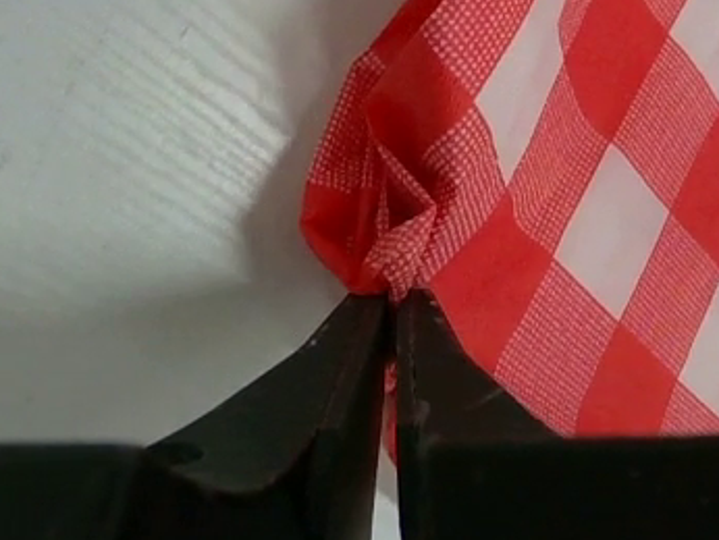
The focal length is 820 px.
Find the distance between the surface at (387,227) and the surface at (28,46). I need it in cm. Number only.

6.5

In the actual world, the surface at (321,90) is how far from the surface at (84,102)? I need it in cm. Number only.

4.2

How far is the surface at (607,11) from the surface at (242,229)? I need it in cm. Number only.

9.6

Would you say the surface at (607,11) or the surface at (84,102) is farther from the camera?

surface at (607,11)

